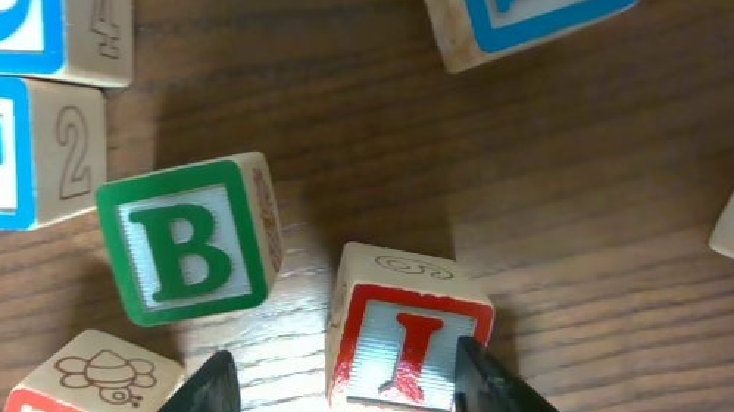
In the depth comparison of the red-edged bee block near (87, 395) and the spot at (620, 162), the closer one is the red-edged bee block near (87, 395).
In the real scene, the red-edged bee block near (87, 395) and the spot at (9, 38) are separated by 8 centimetres, point to point.
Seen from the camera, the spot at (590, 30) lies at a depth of 12 centimetres.
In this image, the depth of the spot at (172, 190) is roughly 9 centimetres.
